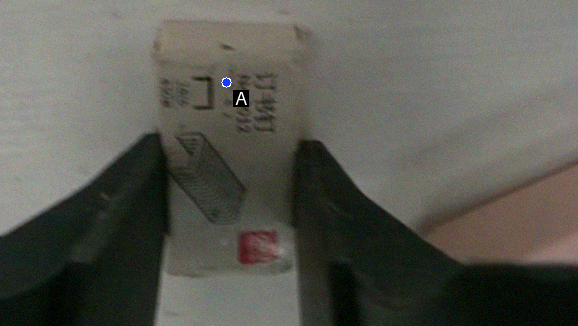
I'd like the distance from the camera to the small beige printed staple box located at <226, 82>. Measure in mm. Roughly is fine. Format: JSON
{"result_mm": 127}

